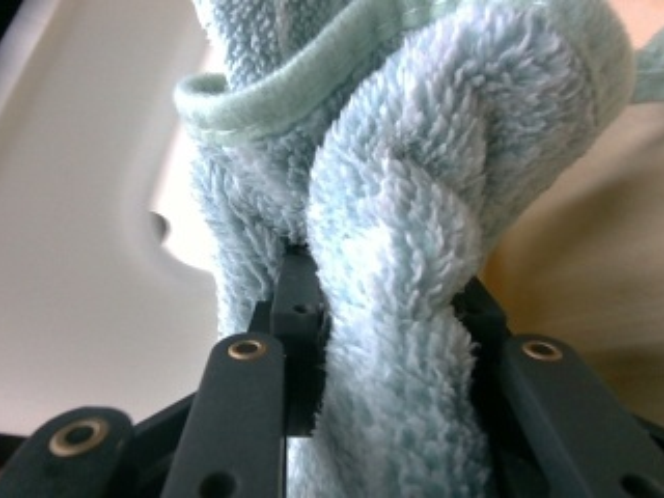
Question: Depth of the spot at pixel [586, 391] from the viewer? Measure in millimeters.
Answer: 62 mm

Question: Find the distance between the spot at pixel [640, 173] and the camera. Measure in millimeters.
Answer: 124 mm

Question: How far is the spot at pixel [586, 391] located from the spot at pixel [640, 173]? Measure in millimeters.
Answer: 89 mm

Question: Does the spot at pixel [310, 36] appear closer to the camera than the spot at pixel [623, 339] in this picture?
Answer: yes

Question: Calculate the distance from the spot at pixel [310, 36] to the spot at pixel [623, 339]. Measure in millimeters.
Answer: 104 mm

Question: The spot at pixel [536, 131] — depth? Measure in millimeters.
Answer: 74 mm

